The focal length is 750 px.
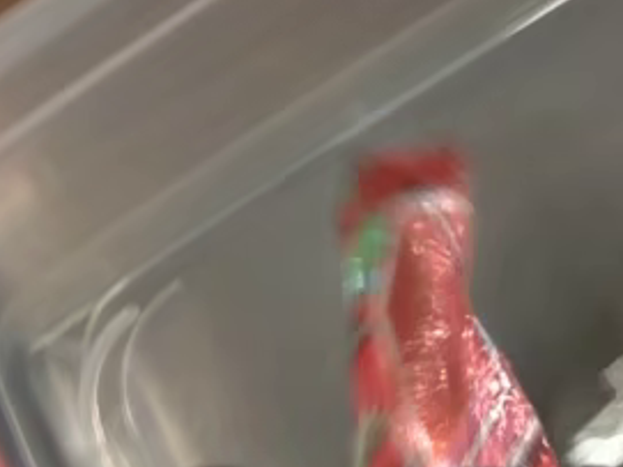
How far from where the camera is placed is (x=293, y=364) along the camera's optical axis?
0.192m

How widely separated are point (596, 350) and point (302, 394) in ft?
0.242

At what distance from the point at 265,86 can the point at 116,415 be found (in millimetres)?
96

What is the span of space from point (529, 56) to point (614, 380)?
0.082 m

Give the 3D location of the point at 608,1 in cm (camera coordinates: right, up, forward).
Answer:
(7.4, 5.8, 18.2)

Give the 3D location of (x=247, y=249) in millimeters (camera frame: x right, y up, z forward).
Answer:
(-16, -4, 193)

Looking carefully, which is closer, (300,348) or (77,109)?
(300,348)

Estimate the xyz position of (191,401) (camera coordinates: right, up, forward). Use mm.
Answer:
(-31, -44, 196)

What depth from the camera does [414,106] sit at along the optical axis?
190 mm

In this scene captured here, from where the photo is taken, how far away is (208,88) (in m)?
0.207

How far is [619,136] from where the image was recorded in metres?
0.179

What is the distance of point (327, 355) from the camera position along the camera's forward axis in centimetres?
19.0

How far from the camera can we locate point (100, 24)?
0.215 metres

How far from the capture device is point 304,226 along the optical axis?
19.1 centimetres

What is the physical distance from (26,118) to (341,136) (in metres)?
0.092

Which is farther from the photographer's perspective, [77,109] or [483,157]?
[77,109]

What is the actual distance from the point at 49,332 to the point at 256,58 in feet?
0.299

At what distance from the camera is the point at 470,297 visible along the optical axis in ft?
0.605

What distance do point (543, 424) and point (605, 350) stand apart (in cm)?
2.3

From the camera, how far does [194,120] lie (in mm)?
206
